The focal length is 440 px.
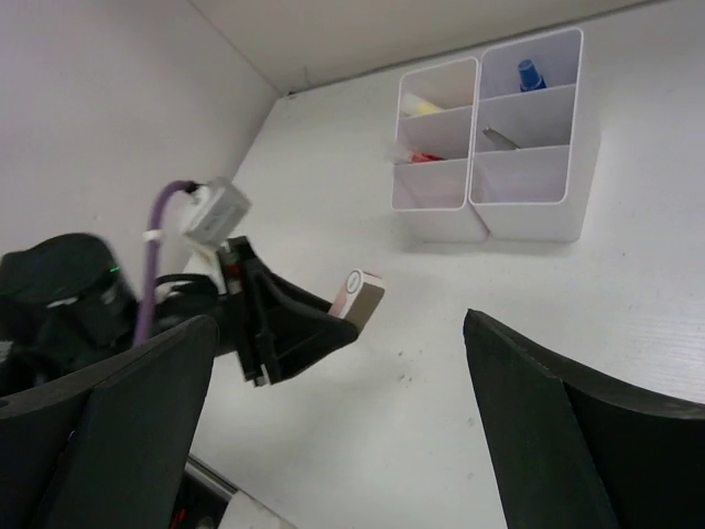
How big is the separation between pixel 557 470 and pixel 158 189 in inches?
34.70

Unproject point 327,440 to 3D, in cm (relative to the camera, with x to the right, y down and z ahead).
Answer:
(-3.0, 19.2, 48.4)

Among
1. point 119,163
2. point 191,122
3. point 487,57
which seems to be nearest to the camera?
point 487,57

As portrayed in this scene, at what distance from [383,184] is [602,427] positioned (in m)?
0.586

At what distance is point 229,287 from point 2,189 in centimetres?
59.5

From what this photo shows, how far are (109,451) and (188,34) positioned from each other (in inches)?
37.86

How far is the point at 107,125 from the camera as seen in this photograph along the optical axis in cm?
76.1

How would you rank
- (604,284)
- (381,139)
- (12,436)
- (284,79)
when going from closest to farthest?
(12,436) < (604,284) < (381,139) < (284,79)

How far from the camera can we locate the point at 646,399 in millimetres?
73

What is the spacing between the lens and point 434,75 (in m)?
0.482

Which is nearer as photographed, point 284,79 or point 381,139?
point 381,139

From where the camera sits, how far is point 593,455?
6.9 centimetres

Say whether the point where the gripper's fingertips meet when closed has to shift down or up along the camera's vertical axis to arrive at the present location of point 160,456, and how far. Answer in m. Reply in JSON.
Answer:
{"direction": "down", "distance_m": 0.027}

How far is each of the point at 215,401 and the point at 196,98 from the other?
0.607 m

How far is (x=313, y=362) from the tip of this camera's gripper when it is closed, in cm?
22.1

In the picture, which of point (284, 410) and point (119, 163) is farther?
point (119, 163)

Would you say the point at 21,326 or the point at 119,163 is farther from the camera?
the point at 119,163

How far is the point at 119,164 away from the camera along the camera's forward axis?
0.780m

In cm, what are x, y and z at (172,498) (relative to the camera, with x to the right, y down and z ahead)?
(-4.8, 6.1, 11.3)

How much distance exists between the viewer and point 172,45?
0.835 meters

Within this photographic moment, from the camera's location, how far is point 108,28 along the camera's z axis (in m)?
0.752

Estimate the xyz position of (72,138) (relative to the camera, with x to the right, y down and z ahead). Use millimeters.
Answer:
(-475, -217, 724)

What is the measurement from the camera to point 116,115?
77.0cm

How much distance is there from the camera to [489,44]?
662 mm

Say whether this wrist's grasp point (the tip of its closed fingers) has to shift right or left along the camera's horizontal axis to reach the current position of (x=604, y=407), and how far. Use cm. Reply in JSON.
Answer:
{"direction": "right", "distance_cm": 4.5}

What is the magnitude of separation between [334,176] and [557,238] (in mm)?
381

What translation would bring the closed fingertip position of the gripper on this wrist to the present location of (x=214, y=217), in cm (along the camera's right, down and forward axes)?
(-8.6, -5.2, 13.3)
